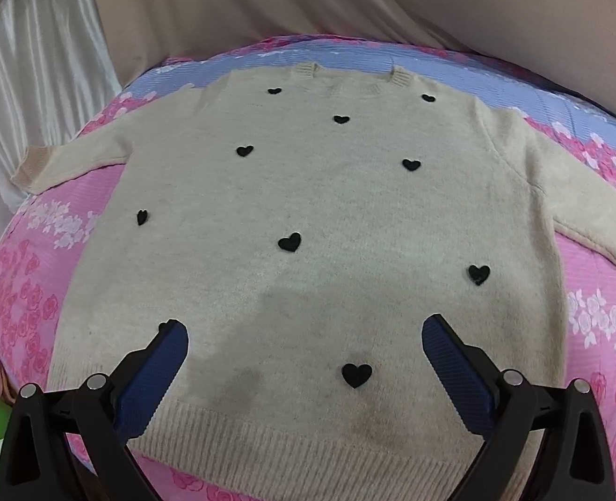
I want to know how far pixel (182, 409) is from the camera. -> It's roughly 18 cm from the lens.
The hem at (303, 450) is how far from the camera? -> That's 16 cm.
How far does the cream sweater at (303, 230) lie from the point of view of this shot? -> 25 cm.
Compare pixel (349, 116) with pixel (260, 25): which one is closer to the camera? -> pixel (349, 116)
Depth estimate for pixel (83, 252), please. -> The camera is 26 cm from pixel (83, 252).
